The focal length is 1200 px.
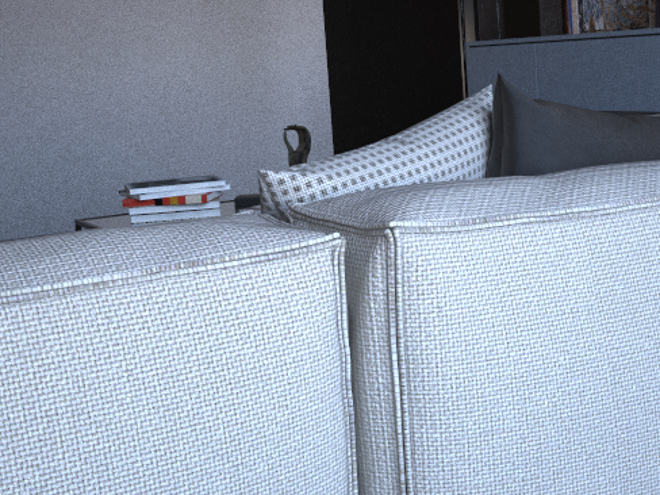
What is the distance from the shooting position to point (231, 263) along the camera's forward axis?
3.91 ft

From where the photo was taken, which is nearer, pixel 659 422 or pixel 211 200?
pixel 659 422

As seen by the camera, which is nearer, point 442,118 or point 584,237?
point 584,237

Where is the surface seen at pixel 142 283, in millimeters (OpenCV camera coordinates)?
(-180, 34, 1162)

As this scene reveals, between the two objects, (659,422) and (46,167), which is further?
(46,167)

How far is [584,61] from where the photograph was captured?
4.14m

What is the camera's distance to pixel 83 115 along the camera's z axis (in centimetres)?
632

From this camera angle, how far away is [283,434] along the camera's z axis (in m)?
1.21

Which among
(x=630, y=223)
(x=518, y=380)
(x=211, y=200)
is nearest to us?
(x=518, y=380)

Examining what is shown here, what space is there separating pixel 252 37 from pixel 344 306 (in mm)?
5574

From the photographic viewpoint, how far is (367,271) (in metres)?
1.29

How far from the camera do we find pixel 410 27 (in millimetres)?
8969

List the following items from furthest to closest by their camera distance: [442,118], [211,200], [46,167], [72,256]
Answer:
[46,167] → [211,200] → [442,118] → [72,256]

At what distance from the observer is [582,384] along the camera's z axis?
1.35 meters

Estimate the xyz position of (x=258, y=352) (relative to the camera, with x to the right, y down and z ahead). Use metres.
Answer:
(-0.07, 0.10, 1.20)

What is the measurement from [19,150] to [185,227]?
517cm

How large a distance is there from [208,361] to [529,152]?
70cm

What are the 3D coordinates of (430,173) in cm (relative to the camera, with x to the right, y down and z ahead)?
(14, -10, 164)

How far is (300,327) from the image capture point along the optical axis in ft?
4.00

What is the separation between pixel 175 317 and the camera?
45.8 inches

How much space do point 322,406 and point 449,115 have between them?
65 centimetres

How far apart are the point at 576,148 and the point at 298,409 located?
693 mm

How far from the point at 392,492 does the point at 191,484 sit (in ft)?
0.86
